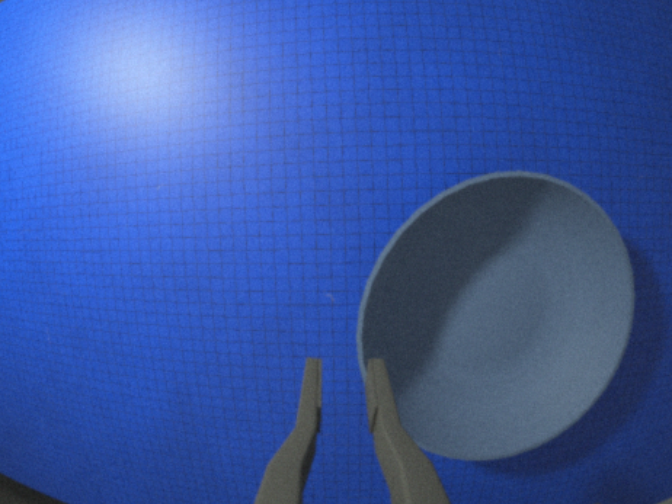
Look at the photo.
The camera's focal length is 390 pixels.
Relative to my fingers, the point at (383, 198) is on my right.
The alignment correction needed for the point at (197, 494) in the gripper's frame is 122 mm to the left and 248 mm down.
The approach depth from the fingertips to the bowl at pixel (498, 314) is about 109 mm.
The vertical component of the point at (383, 198)'s offset from the gripper axis, in the wrist image, is 9 mm up.
Ignoring sideways offset, the point at (383, 198) is ahead of the fingertips along the gripper's axis by 148 mm.
